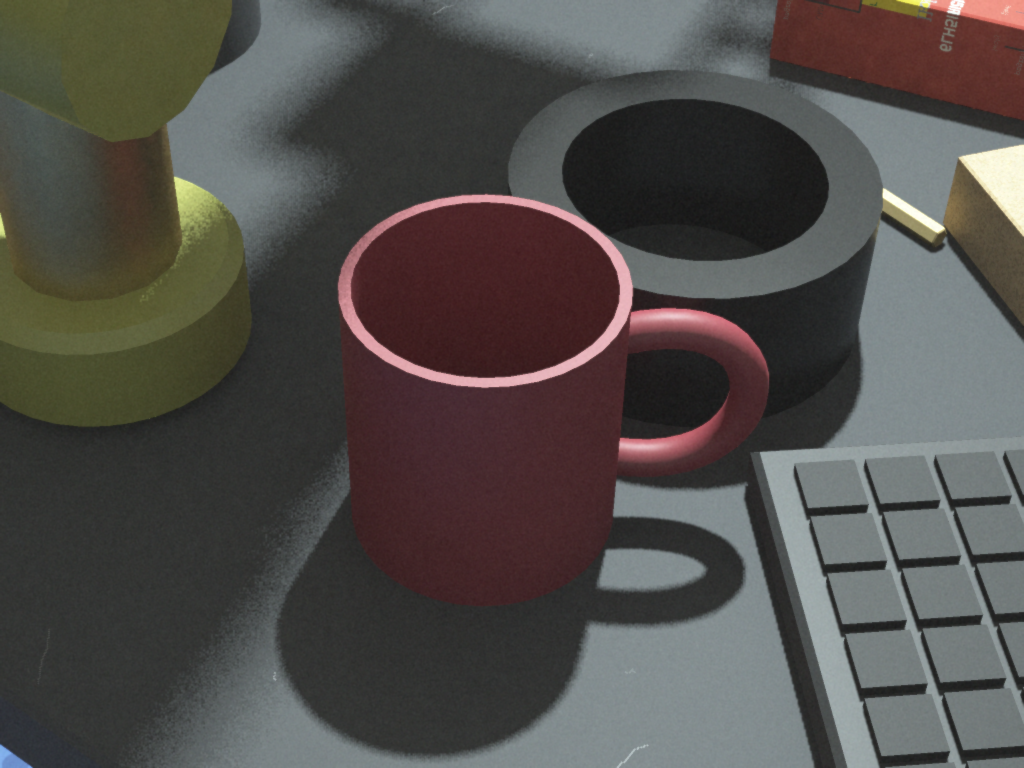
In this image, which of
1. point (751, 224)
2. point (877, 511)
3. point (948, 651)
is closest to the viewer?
point (948, 651)

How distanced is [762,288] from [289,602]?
148 mm

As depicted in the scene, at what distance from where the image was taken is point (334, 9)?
0.656m

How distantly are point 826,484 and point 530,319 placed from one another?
0.089m

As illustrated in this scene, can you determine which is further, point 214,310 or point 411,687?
point 214,310

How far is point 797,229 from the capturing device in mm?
541

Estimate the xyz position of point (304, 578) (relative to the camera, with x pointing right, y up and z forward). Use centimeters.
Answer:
(-5.4, -5.0, 46.1)

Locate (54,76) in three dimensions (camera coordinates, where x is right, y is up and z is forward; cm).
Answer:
(-10.5, 7.1, 41.1)

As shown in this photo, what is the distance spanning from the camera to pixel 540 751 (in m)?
0.424

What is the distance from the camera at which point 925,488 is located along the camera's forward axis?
0.465 meters

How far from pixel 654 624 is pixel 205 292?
0.152 m

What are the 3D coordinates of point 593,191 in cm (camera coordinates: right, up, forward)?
(2.5, 5.9, 54.6)

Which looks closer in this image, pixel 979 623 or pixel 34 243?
pixel 979 623

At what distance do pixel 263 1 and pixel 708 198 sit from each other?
0.201 meters

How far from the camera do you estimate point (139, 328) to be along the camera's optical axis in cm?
47.8

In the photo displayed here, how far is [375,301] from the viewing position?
1.484 feet

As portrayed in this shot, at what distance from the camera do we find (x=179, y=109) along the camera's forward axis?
45.3 centimetres

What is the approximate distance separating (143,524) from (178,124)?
0.593 feet

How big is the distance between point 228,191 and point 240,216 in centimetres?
1.4

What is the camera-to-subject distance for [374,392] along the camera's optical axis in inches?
16.47

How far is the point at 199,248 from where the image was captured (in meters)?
0.501

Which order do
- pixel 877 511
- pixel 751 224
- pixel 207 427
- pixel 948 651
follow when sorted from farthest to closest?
1. pixel 751 224
2. pixel 207 427
3. pixel 877 511
4. pixel 948 651

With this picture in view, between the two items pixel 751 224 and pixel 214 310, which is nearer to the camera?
pixel 214 310
